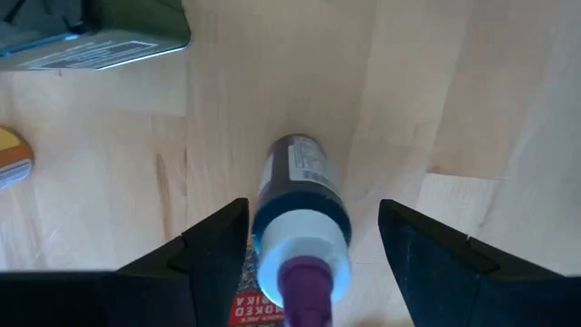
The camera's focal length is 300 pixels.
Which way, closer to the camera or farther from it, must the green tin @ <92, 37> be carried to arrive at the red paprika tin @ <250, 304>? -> Farther.
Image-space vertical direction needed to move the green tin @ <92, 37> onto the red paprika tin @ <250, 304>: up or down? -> Down.
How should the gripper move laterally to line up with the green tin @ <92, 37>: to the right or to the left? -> Left.
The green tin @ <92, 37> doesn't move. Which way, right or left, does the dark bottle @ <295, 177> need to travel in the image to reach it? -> Left.
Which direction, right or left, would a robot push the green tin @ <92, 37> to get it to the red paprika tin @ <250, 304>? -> Right.
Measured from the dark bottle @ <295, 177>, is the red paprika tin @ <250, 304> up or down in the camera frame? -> Down.
